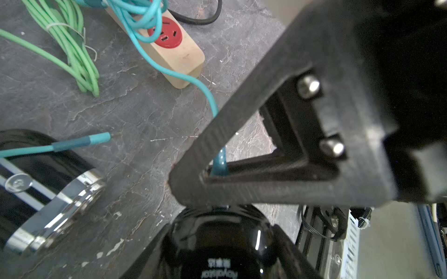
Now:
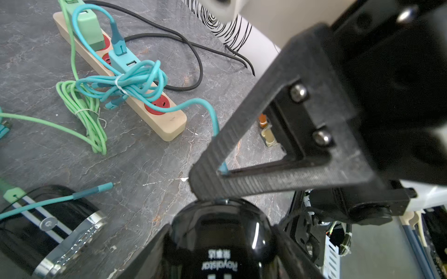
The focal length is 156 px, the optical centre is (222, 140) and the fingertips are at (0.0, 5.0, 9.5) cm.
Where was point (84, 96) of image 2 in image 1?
[60, 6]
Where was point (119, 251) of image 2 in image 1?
[125, 218]
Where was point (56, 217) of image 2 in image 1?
[30, 174]
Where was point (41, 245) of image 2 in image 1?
[11, 212]
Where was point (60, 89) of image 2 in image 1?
out of view
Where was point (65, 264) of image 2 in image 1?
[52, 236]
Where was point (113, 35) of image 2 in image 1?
out of view
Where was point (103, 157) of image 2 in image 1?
[96, 100]
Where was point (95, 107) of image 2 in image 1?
[77, 25]
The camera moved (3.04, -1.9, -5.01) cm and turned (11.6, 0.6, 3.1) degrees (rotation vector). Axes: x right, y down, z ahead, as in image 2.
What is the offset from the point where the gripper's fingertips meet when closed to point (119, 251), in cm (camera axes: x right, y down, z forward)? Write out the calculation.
Same point in image 1: (125, 218)
Lens distortion: small, but non-square pixels can throw off triangulation
Estimated depth: about 16.9 cm
Right of the camera: about -11.1 cm
Down from the camera: about 11.2 cm
From the fingertips = (right, down, depth) - fingertips = (-11.1, 11.2, 16.9) - (0.0, 5.0, 9.5) = (-11.1, 6.2, 7.4) cm
Between the fingers? no
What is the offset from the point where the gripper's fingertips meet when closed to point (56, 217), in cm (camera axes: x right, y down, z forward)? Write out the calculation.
Same point in image 1: (30, 174)
Lens distortion: small
Corrected for the turn = (30, 174) rotated by (-11.6, -0.6, -3.1) degrees = (14, 222)
Shift in x = 14 - 56 = -42 px
Pixels from centre = 14 - 222 = -208 px
Depth = (focal length * move right - pixels from centre * move ahead) / shift = (156 * 3.04 - (-208) * (-5.01)) / (-42) = (474.24 - 1042.08) / (-42) = -567.84 / (-42) = 13.5 cm
Right of the camera: about -14.3 cm
Down from the camera: about 6.2 cm
From the fingertips = (right, down, depth) - fingertips = (-14.3, 6.2, 13.5) - (0.0, 5.0, 9.5) = (-14.3, 1.2, 4.0) cm
Between the fingers? no
